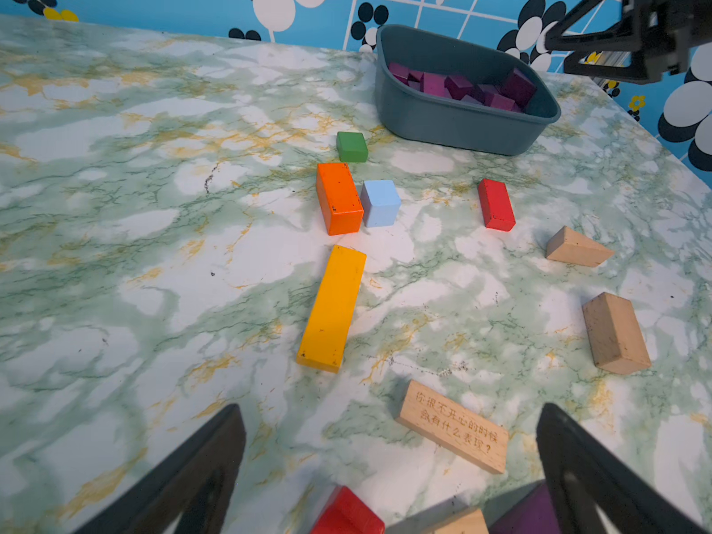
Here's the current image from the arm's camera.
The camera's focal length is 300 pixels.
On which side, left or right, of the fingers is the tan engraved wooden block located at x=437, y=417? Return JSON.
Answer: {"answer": "right"}
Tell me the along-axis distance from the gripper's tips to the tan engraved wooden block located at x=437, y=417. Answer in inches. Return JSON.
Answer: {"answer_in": 2.8}
